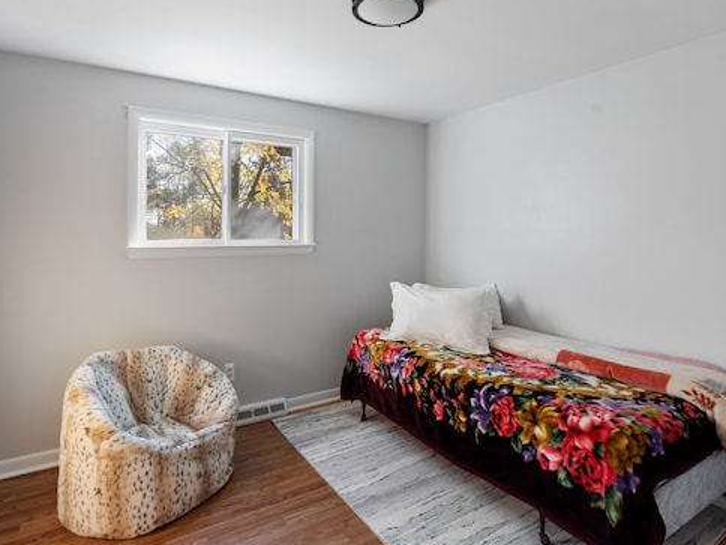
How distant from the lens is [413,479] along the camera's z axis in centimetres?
244

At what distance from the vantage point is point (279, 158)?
3279mm

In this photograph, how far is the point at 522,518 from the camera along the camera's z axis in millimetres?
2128

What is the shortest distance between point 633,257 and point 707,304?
423 millimetres

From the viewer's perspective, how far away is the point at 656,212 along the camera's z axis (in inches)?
95.7

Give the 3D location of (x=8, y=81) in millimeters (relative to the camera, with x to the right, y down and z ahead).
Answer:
(-1983, -1066, 2275)

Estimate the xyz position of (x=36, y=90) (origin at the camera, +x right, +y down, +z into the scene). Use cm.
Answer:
(-187, -104, 234)

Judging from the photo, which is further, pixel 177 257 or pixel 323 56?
pixel 177 257

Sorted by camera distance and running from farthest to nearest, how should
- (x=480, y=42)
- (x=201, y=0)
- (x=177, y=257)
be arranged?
(x=177, y=257)
(x=480, y=42)
(x=201, y=0)

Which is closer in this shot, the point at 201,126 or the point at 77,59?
the point at 77,59

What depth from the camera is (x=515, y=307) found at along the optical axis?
3256mm

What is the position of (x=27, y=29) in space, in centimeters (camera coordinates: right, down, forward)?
(-168, -122, 203)

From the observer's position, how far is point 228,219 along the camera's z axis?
3057mm

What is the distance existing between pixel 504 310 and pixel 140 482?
2.60 m

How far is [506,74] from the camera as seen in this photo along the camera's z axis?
8.82ft

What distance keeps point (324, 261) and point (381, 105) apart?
4.36 feet

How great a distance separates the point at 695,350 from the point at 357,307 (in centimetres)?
223

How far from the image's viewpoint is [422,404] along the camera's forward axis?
252 cm

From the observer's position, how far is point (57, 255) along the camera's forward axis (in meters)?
2.46

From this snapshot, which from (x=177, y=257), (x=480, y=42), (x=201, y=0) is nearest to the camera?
(x=201, y=0)

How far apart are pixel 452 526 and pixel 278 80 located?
9.02 ft

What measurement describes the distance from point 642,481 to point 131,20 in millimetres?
2934

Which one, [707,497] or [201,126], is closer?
[707,497]
